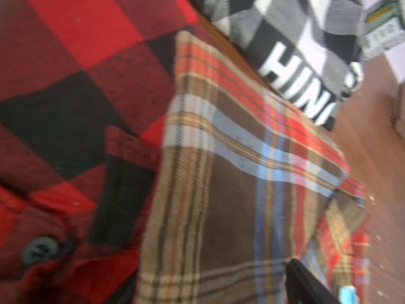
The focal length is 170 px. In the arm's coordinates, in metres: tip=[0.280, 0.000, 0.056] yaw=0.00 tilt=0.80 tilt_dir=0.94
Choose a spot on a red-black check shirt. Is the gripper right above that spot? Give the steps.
Red-black check shirt: pixel (55, 91)
Spot straight below the gripper: (219, 252)
Error right in the image ≈ -0.079 m
Error up in the image ≈ 0.073 m
Image right, in the arm's axes = (cos(yaw), sin(yaw)) = (cos(0.00), sin(0.00)) = (1.000, 0.000)
Image up, in the arm's axes = (-sin(yaw), cos(yaw)) = (0.000, 1.000)
Move = error right × image right + error up × image up = -0.079 × (1.000, 0.000) + 0.073 × (0.000, 1.000) = (-0.079, 0.073) m
Goal = tip + move = (0.280, 0.000) + (-0.079, 0.073) = (0.201, 0.073) m
Length of the move = √((-0.079)² + 0.073²) = 0.108 m
Lined up (within 0.02 m)? 0.108 ≥ 0.02, so no
